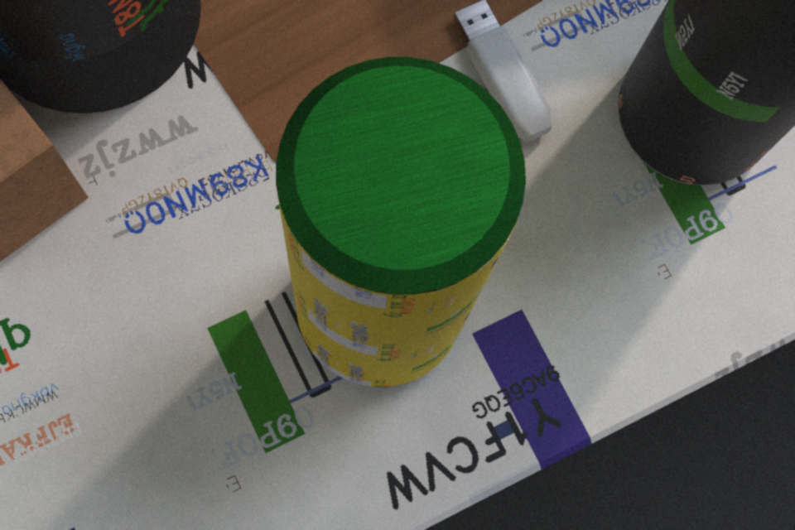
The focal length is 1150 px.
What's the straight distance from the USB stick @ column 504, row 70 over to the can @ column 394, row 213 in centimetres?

15.8

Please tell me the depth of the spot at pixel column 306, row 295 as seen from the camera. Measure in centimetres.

28.1

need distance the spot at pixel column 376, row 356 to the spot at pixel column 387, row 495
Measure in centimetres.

6.6

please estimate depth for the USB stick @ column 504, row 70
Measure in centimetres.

38.0

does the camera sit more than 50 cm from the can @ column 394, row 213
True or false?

False

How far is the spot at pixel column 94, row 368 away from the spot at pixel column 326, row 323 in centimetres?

10.4

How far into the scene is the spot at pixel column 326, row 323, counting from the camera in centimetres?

29.0

